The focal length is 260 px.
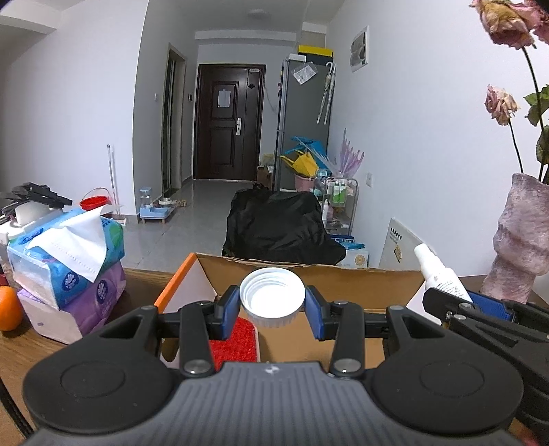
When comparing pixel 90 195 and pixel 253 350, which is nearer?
pixel 253 350

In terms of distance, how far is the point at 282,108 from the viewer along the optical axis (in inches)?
99.79

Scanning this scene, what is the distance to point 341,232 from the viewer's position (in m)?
1.909

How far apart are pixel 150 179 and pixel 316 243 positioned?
226.3 centimetres

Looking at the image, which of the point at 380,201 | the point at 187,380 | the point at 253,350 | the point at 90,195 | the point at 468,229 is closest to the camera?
the point at 187,380

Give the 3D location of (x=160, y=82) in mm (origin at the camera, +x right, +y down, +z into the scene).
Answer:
(-1359, -1764, 2522)

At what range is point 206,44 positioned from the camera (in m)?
3.518

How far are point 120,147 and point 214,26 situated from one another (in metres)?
2.739

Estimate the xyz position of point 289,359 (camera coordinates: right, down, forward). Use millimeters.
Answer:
(18, 142, 255)

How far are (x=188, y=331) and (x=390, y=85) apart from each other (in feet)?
5.413

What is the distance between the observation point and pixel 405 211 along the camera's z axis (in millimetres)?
1167

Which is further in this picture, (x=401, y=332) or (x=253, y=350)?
(x=253, y=350)

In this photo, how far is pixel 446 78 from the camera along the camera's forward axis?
74.6 centimetres

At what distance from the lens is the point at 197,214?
9.184 feet

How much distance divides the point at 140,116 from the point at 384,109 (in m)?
2.262

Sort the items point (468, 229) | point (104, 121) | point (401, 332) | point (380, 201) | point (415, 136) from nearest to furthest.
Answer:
point (401, 332) → point (468, 229) → point (415, 136) → point (380, 201) → point (104, 121)

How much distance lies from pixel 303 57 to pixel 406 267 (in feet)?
7.894

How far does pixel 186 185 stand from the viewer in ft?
13.008

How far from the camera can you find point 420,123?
39.30 inches

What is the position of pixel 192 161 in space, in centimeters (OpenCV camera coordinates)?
(-144.8, -120.2, 433.2)

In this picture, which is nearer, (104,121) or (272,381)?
(272,381)

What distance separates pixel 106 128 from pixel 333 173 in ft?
7.290

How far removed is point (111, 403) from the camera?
0.126ft
